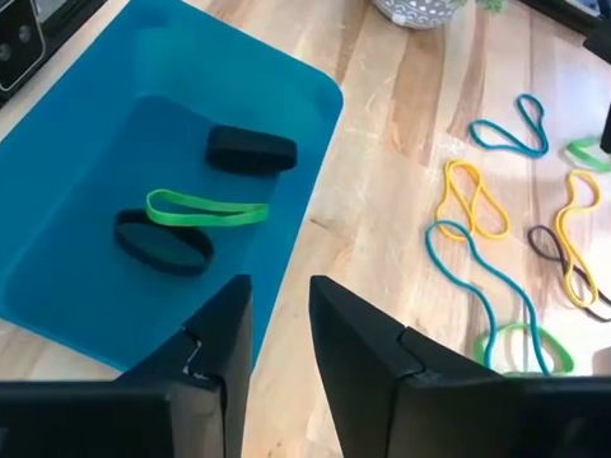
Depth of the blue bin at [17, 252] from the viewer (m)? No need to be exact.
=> 0.21 meters
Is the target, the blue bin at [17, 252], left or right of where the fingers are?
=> Left
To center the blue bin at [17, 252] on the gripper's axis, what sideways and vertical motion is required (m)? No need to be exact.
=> Left: 0.13 meters, down: 0.03 meters
